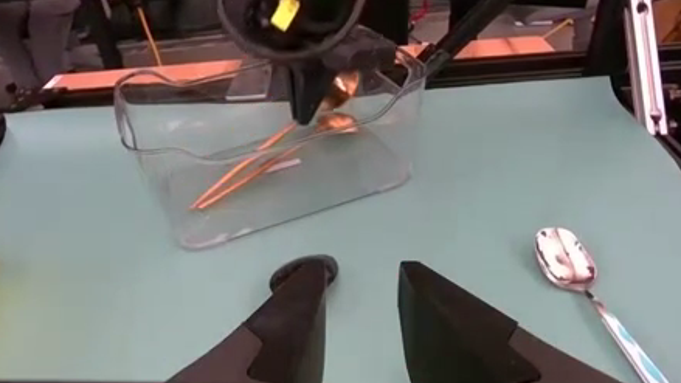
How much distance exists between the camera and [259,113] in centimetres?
58.8

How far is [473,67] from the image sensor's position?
0.625 metres

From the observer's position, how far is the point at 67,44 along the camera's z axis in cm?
245.8

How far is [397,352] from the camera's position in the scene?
0.329 m

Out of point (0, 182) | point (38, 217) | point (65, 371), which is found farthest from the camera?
point (0, 182)

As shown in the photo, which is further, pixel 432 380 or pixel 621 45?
pixel 621 45

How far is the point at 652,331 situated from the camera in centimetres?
33.1

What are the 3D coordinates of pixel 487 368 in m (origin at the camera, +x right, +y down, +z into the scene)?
(0.018, 0.022, 0.064)

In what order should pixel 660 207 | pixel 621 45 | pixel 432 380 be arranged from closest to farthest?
pixel 432 380 < pixel 660 207 < pixel 621 45

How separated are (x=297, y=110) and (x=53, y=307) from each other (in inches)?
10.45

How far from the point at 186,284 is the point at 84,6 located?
6.419ft

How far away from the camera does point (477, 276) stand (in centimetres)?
37.7

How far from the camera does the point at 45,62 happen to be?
247.0 centimetres

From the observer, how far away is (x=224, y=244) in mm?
422

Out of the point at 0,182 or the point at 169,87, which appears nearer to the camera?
the point at 0,182

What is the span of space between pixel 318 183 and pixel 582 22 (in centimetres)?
53.8

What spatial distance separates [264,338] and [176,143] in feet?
1.717

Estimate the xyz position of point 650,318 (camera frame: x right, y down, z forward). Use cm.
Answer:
(20.4, 8.4, 33.9)

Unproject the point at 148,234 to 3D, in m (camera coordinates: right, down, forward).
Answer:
(-0.171, 0.038, 0.436)

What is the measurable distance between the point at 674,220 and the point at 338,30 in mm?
306

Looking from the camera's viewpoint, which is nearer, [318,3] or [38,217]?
[318,3]

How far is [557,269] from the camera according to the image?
0.364 m

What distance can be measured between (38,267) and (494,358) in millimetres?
446
